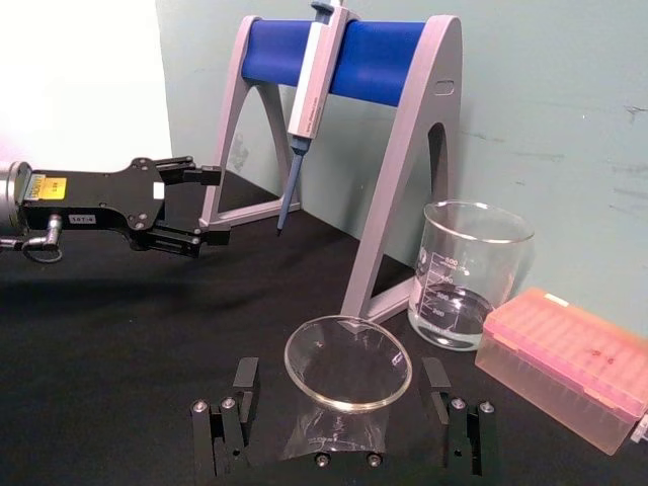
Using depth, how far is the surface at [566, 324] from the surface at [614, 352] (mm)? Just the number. 38
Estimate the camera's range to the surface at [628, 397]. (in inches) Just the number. 10.5
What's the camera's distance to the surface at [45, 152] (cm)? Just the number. 89.3
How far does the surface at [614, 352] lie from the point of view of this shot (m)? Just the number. 0.303
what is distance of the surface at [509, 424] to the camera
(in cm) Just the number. 30.0
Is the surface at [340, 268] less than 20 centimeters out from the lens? no
